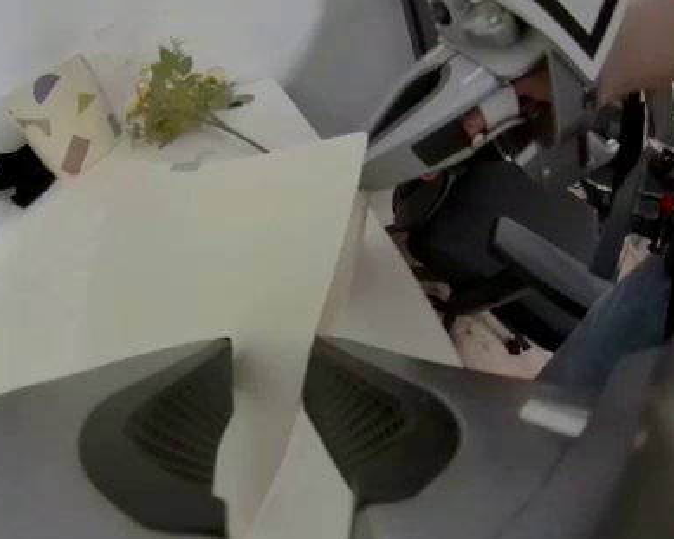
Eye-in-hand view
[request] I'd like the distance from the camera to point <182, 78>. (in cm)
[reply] That's 29 centimeters.
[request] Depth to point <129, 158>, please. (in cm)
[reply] That's 30 centimeters.
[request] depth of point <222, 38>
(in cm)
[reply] That's 34 centimeters.
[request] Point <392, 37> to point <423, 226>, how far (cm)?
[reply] Estimated: 44 centimeters.
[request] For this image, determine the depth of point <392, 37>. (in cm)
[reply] Around 48 centimeters.
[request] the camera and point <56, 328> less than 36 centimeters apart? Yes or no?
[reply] yes
